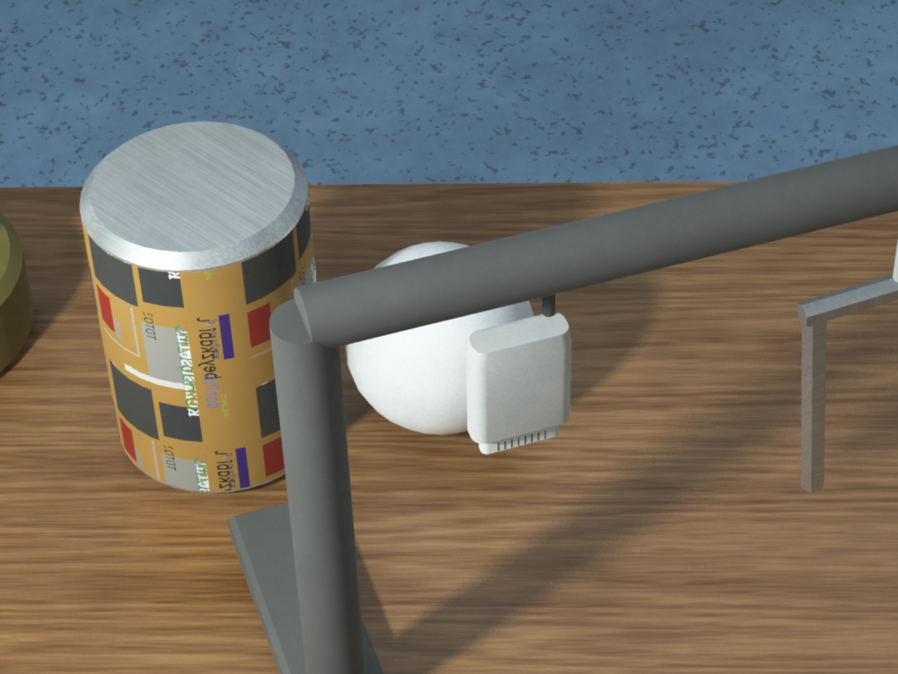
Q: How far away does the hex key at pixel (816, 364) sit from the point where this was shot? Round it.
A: Approximately 0.71 m.
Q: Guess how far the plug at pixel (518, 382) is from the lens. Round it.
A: Approximately 0.67 m.
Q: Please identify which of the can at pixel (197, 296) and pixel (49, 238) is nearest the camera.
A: The can at pixel (197, 296).
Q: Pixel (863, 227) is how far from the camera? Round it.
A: Approximately 0.91 m.
